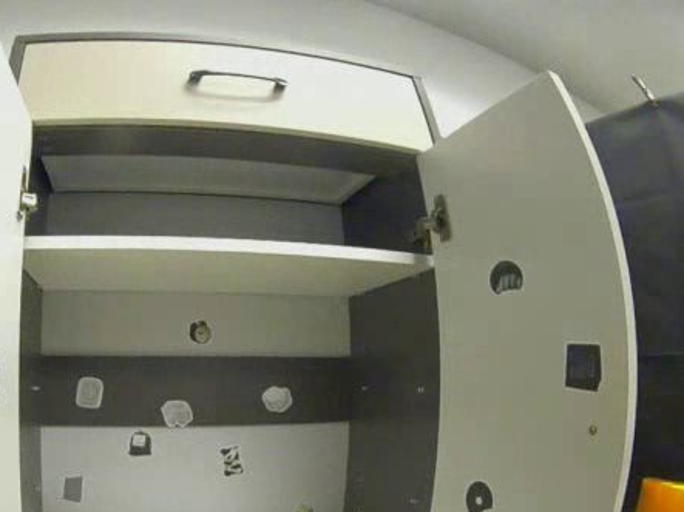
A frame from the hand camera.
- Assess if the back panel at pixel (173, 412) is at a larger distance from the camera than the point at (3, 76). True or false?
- true
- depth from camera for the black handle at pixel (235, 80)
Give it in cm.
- 57.0 cm
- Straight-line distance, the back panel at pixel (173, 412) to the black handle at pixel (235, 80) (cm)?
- 55.7 cm
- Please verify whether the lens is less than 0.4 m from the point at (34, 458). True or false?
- false
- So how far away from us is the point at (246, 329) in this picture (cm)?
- 79.2 cm
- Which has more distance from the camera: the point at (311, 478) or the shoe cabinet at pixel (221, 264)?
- the point at (311, 478)
